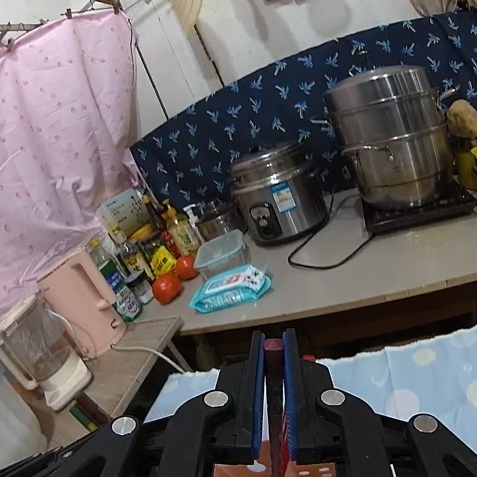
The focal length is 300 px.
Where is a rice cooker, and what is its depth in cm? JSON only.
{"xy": [277, 187], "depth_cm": 75.5}
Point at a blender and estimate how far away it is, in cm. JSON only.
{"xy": [33, 343], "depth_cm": 58.8}
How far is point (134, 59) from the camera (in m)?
0.955
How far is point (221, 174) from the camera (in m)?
1.094
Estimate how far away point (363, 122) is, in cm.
56.9
